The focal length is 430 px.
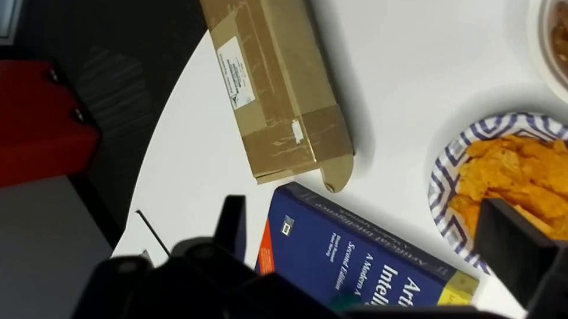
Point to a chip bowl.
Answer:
[530,183]

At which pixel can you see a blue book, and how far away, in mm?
[345, 247], 478 mm

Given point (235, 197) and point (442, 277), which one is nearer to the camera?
point (235, 197)

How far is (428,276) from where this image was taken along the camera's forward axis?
42.9 cm

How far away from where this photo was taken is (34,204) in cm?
212.0

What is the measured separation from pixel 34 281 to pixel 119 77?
1.006m

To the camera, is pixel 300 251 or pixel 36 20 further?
pixel 36 20

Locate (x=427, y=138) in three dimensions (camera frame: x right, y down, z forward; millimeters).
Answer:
(147, -22, 445)

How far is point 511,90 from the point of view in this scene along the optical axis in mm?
391

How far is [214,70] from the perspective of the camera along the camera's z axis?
1.985 feet

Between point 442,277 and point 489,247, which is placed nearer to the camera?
point 489,247

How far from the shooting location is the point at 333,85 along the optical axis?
49.9 cm

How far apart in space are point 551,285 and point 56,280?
2.214 meters

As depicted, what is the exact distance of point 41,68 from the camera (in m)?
2.328

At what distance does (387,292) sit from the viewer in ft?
1.500

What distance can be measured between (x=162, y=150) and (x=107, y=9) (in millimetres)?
1604

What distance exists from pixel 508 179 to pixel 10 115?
2.196 metres

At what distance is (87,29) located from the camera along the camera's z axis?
2.137 meters

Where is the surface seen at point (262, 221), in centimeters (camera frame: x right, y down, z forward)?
(-3.0, 8.8, 60.1)
